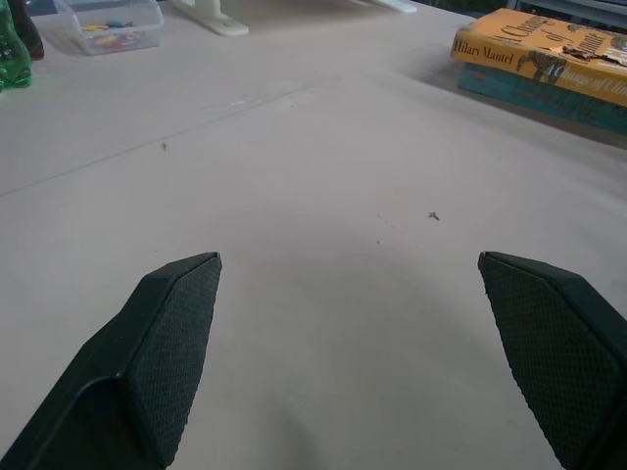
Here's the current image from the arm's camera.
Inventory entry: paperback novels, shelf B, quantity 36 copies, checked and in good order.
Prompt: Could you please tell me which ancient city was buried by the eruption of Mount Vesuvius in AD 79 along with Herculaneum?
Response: Pompeii was buried along with Herculaneum in that eruption.

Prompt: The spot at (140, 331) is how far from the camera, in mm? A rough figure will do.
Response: 62

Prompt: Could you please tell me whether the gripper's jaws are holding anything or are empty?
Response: The jaws are apart and empty, with only the bare surface between them.

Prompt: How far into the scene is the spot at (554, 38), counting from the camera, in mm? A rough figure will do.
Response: 412

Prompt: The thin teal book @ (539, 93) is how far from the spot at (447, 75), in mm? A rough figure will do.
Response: 111

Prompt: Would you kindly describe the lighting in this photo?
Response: Dim, soft and rather uneven

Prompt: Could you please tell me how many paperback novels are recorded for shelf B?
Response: The entry records 36 copies on shelf B.

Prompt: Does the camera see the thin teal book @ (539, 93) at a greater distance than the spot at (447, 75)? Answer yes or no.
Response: No.

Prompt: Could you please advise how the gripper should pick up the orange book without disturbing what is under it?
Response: Grip only the orange book by its edges and lift it slowly straight up, so that whatever is beneath stays put.

